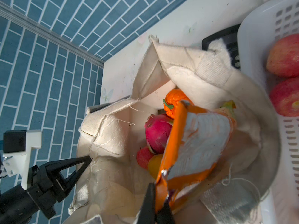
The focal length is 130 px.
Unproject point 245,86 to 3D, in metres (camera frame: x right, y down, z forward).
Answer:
(0.105, -0.026, 0.135)

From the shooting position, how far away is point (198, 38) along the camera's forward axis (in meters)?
0.379

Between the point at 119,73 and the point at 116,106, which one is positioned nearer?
the point at 116,106

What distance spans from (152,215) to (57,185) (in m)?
0.249

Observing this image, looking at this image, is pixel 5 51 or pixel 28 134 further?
pixel 5 51

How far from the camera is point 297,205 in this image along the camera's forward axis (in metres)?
0.186

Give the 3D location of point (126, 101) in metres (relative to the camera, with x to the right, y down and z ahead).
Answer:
(-0.035, -0.013, 0.192)

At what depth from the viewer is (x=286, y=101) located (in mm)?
188

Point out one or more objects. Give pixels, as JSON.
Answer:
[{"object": "orange candy packet", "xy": [200, 143]}]

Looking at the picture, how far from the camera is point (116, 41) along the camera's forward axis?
2.175ft

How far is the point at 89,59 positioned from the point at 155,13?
44.9cm

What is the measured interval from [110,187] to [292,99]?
13.61 inches

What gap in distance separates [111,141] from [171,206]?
0.203 metres

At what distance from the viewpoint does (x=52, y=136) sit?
22.54 inches

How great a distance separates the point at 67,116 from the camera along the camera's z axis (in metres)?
0.633

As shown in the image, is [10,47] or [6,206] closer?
[6,206]

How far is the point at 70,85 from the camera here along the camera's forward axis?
66.5 cm

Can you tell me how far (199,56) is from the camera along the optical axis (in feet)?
0.489
